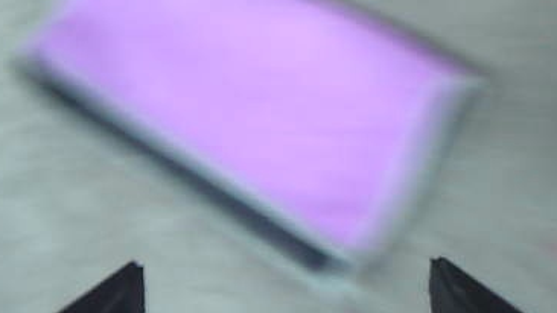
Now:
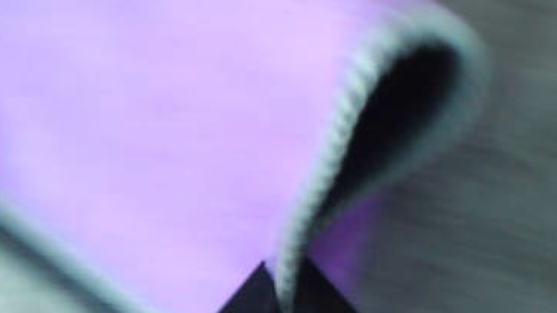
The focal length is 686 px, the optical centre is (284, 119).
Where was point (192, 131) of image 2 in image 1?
[272, 86]
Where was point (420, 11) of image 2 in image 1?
[409, 61]
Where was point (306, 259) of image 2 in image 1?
on the gripper
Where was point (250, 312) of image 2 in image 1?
on the gripper
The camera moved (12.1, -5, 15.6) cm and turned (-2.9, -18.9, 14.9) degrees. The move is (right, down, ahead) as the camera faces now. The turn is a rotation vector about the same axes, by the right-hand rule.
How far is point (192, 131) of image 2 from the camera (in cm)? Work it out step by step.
In image 1: (272, 86)
Lens distortion: small
With the camera's turn undone = (272, 86) rotated by (2.9, 18.9, -14.9) degrees = (490, 23)
Parallax in x = 490 - 192 = 298 px
Pixels from centre = 490 - 284 = 206 px
Depth = (focal length × move right - pixels from centre × move ahead) / parallax = (686 × 12.1 - 206 × 15.6) / 298 = (8300.6 - 3213.6) / 298 = 5087 / 298 = 17.1 cm
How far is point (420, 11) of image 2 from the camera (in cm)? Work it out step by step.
In image 1: (409, 61)
Lens distortion: small
With the camera's turn undone = (409, 61) rotated by (2.9, 18.9, -14.9) degrees = (639, -50)
Parallax in x = 639 - 420 = 219 px
Pixels from centre = 639 - 284 = 355 px
Depth = (focal length × move right - pixels from centre × move ahead) / parallax = (686 × 12.1 - 355 × 15.6) / 219 = (8300.6 - 5538) / 219 = 2762.6 / 219 = 12.6 cm
